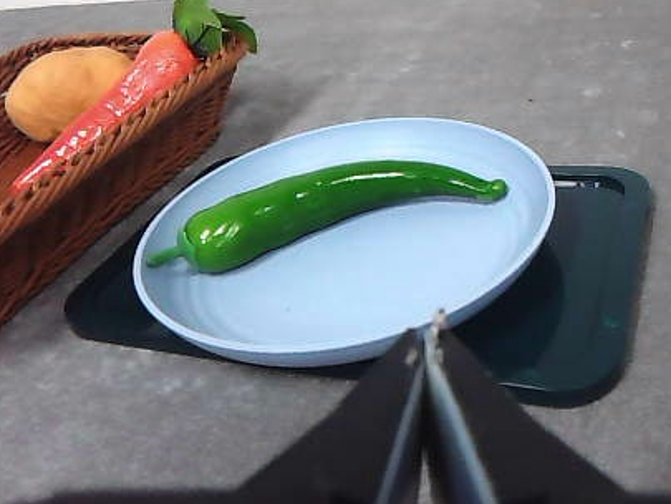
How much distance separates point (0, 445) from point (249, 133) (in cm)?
27.4

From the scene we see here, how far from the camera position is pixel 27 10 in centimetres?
98.6

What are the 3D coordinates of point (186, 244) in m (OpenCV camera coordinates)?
(-0.071, -0.004, 0.371)

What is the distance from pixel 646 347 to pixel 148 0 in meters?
0.79

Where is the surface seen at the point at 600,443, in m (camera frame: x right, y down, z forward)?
(0.092, 0.067, 0.256)

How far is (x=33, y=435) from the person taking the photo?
0.33 metres

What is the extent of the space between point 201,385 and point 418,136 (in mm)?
177

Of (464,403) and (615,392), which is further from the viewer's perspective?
(615,392)

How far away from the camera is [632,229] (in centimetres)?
33.9

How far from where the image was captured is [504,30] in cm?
60.4

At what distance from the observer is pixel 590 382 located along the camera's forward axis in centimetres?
27.1

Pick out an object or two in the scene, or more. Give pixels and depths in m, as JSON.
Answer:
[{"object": "pale blue plate", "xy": [380, 297], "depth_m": 0.340}]

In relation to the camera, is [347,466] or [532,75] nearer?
[347,466]

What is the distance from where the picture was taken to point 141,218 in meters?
0.46

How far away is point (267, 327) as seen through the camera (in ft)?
1.11

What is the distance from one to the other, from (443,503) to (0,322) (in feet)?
1.10

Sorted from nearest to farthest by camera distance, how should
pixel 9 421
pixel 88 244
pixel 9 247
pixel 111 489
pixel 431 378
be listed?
pixel 431 378, pixel 111 489, pixel 9 421, pixel 9 247, pixel 88 244

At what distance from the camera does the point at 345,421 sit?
96 mm
